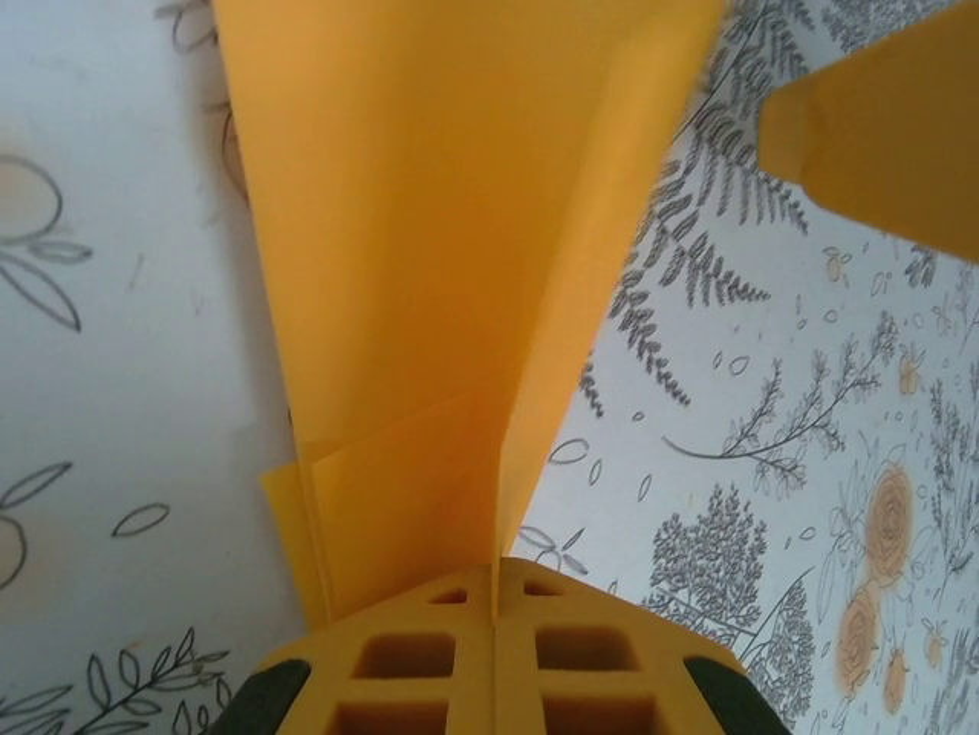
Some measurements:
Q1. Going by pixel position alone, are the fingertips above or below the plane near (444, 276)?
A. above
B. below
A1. B.

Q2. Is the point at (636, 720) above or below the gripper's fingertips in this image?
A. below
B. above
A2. A.

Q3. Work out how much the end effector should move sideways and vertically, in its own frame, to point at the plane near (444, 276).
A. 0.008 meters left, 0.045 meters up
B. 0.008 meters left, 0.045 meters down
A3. A.

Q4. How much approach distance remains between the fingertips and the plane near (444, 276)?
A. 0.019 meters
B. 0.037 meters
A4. A.

